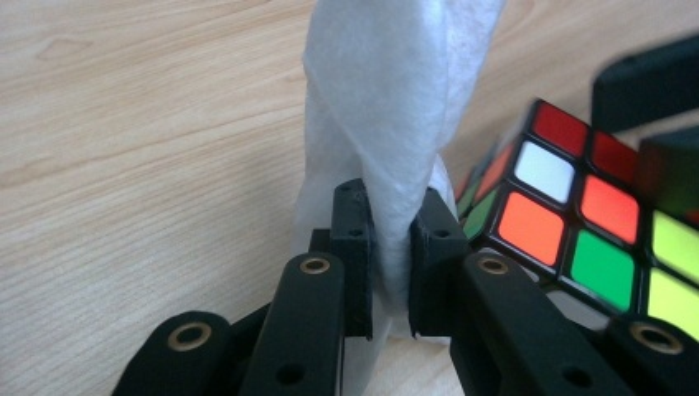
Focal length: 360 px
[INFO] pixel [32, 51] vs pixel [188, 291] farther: Pixel [32, 51].
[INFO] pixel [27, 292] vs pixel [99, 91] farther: Pixel [99, 91].
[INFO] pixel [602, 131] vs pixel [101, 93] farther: Pixel [101, 93].
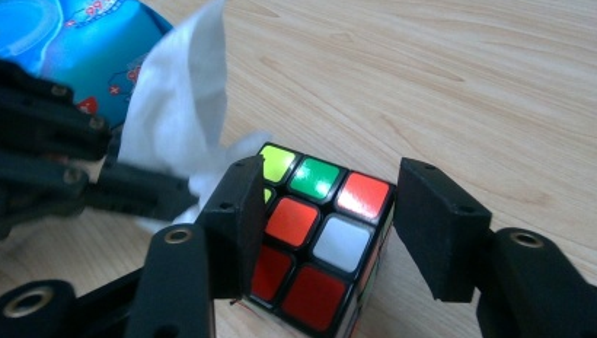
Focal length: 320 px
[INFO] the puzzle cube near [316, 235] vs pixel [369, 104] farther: Pixel [369, 104].
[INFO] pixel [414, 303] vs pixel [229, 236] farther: Pixel [414, 303].
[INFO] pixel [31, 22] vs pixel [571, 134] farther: Pixel [31, 22].
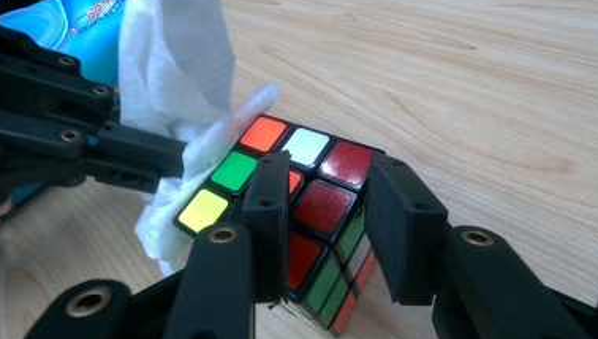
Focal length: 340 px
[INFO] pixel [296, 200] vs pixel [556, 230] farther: Pixel [556, 230].
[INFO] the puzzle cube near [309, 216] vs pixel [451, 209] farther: Pixel [451, 209].
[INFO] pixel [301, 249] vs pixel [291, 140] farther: Pixel [291, 140].
